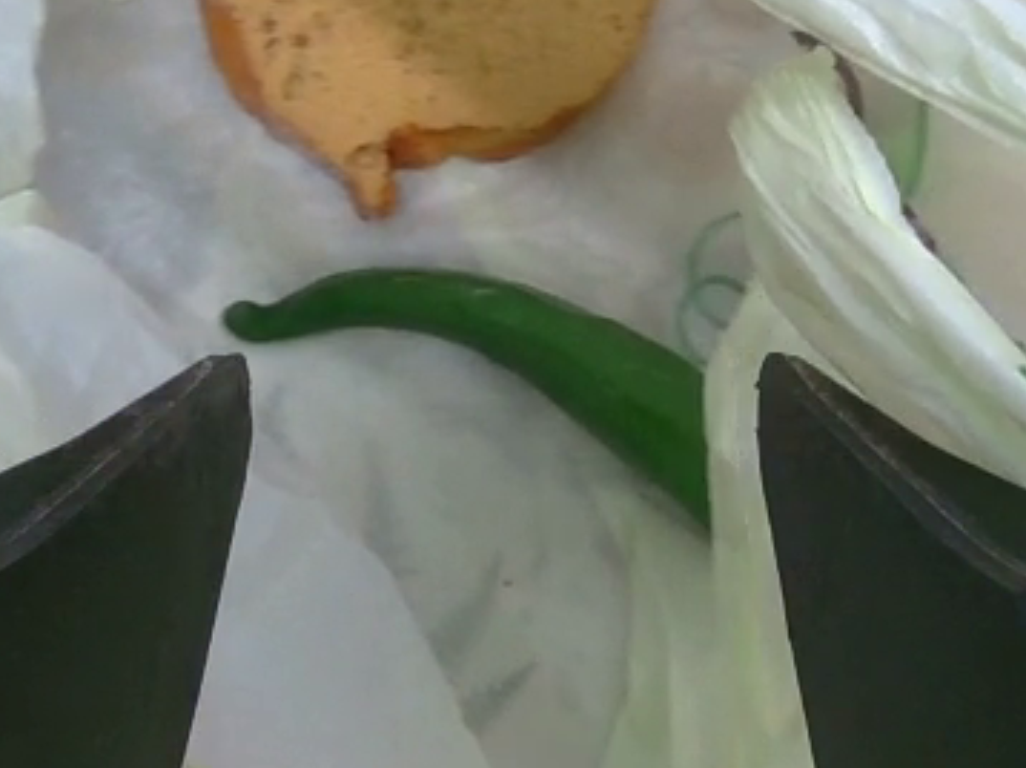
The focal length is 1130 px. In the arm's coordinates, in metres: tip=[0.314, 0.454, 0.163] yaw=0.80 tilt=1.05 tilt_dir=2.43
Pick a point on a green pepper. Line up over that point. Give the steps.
Green pepper: pixel (609, 376)
Going straight down, the gripper lands at: (564, 410)
Gap right in the image ≈ 0.011 m
Gap up in the image ≈ 0.008 m
Image right, in the arm's axes = (cos(yaw), sin(yaw)) = (cos(0.80), sin(0.80)) = (0.697, 0.717)
Image up, in the arm's axes = (-sin(yaw), cos(yaw)) = (-0.717, 0.697)
Move = gap right × image right + gap up × image up = 0.011 × (0.697, 0.717) + 0.008 × (-0.717, 0.697) = (0.002, 0.013) m
New position = tip + move = (0.314, 0.454) + (0.002, 0.013) = (0.316, 0.467) m
Length of the move = √(0.002² + 0.013²) = 0.013 m
Lined up before the move (within 0.02 m)? 0.013 < 0.02, so yes
